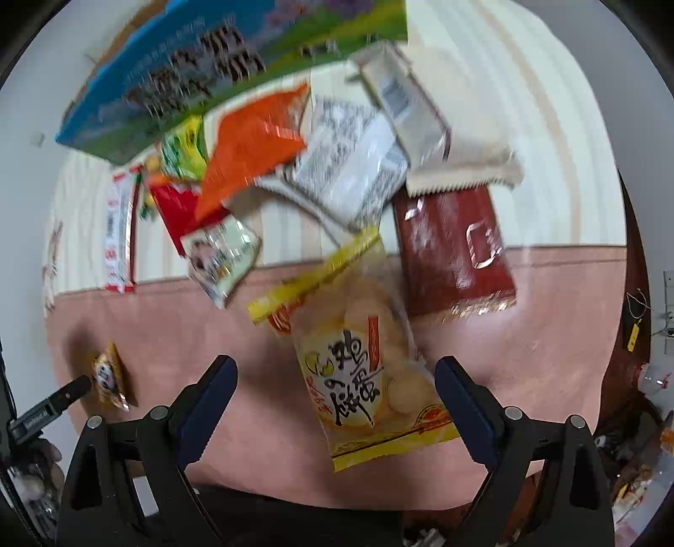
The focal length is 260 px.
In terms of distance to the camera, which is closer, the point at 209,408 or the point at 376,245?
the point at 209,408

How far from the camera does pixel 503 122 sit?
12.5 centimetres

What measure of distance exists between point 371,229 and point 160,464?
147 mm

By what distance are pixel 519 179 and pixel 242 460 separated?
321mm

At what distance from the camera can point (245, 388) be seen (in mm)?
185

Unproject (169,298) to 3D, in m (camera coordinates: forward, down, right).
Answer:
(0.202, 0.011, -0.147)

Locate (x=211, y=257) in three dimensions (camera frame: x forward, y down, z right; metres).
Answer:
(0.175, -0.021, -0.089)

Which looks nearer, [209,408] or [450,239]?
[209,408]

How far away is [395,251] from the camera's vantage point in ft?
0.496

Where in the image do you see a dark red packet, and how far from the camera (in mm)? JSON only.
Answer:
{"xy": [455, 248], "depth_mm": 140}

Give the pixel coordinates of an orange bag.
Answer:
[253,143]

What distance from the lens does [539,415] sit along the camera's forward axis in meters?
0.140

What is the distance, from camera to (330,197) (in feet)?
0.492

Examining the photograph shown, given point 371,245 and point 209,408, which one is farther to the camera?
point 371,245

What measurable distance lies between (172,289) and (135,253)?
0.242ft

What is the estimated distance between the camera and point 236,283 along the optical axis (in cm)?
17.7

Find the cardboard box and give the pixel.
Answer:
[219, 63]

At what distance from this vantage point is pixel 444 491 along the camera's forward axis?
0.509 feet

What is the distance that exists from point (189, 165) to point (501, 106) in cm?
25.0

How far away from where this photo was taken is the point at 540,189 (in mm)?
126

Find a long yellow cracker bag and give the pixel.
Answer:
[362,358]
